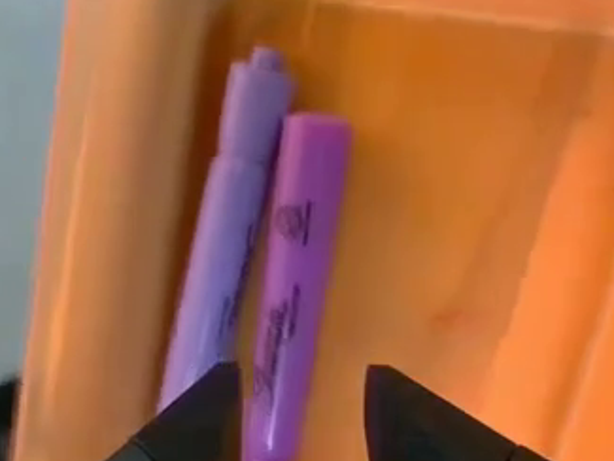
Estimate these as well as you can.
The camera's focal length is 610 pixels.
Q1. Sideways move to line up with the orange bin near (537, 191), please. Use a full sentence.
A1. Measured left/right from the fingertips, the orange bin near (537, 191) sits 62 mm right.

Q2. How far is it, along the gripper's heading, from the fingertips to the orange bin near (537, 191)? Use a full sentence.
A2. The orange bin near (537, 191) lies ahead of the gripper tips, along the gripper axis, by 61 mm.

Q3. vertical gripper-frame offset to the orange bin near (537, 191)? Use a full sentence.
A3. From the hand camera's perspective, the orange bin near (537, 191) is offset from the gripper centerline by 26 mm up.

